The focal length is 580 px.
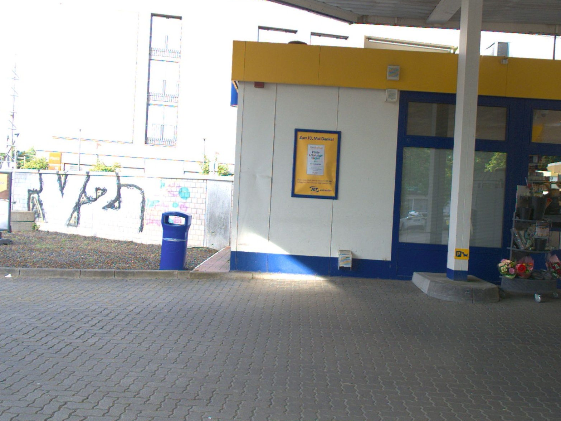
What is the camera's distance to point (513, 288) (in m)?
8.13

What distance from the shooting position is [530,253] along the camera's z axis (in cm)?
856

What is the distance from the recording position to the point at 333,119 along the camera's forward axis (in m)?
9.19

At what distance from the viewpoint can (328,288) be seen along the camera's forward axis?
28.0ft

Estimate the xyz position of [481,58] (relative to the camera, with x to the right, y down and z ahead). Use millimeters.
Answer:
(2896, -2088, 8261)

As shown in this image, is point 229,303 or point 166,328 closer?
point 166,328

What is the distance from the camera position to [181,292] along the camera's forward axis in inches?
317

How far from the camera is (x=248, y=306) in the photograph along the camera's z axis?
727 cm

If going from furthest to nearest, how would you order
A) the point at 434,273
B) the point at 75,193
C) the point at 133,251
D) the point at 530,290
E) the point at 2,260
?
the point at 75,193 > the point at 133,251 > the point at 2,260 > the point at 434,273 > the point at 530,290

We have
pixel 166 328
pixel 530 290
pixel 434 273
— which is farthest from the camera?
pixel 434 273

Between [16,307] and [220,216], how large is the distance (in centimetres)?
721

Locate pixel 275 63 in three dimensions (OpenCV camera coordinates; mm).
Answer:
(-74, -2217, 9123)

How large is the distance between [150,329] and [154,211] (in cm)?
940

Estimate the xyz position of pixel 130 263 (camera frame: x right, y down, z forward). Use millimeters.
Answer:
(-2656, 892, 10304)

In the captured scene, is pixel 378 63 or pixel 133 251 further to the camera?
pixel 133 251

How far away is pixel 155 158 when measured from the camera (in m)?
39.4

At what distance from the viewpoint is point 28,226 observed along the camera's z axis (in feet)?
60.3

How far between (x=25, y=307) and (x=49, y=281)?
197 cm

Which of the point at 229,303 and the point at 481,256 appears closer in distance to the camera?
the point at 229,303

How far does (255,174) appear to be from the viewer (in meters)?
9.25

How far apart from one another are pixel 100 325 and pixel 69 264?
13.1 feet

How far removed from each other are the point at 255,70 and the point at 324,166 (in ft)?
5.92

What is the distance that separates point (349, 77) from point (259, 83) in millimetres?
1424
